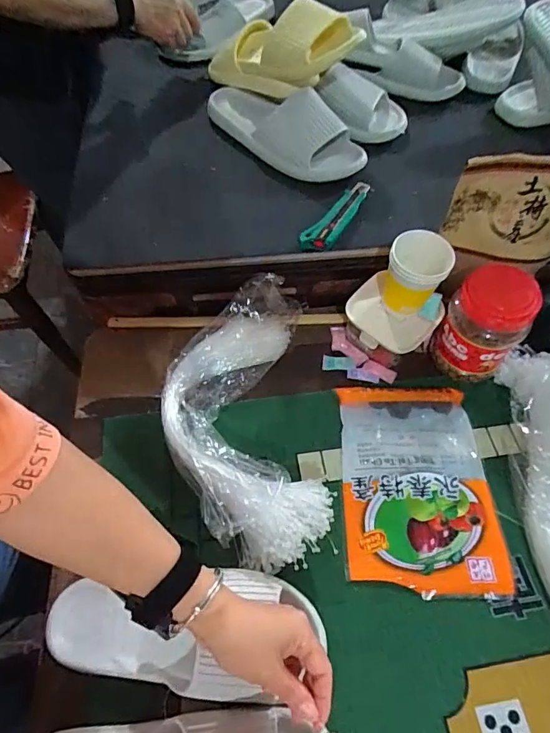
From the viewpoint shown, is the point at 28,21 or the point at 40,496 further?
the point at 28,21

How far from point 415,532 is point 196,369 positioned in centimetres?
32.4

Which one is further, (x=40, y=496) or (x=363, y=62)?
(x=363, y=62)

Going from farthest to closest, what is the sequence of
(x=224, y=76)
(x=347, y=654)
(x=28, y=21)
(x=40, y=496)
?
1. (x=224, y=76)
2. (x=28, y=21)
3. (x=347, y=654)
4. (x=40, y=496)

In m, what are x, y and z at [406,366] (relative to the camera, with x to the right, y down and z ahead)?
(0.189, 0.000, 0.635)

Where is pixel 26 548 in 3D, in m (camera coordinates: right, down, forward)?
(-0.169, 0.124, 0.301)

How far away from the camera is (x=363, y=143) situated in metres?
0.709

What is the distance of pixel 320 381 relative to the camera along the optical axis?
0.607m

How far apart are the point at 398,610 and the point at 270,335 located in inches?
13.61

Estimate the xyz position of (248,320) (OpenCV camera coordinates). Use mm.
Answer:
(-35, -62, 587)

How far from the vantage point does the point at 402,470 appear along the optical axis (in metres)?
0.527

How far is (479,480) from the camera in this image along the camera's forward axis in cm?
52.1

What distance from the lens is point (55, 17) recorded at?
0.603m

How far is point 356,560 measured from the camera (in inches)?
18.93

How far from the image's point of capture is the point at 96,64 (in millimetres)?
702

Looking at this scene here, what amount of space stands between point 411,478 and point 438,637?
16.1cm

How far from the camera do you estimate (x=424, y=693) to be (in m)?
0.424

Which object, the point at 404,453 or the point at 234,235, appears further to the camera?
the point at 234,235

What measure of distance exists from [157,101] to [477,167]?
52.7 centimetres

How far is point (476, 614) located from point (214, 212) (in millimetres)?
582

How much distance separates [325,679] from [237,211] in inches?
21.82

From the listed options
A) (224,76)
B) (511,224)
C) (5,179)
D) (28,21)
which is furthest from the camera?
(5,179)

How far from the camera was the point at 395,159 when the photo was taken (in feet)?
2.359
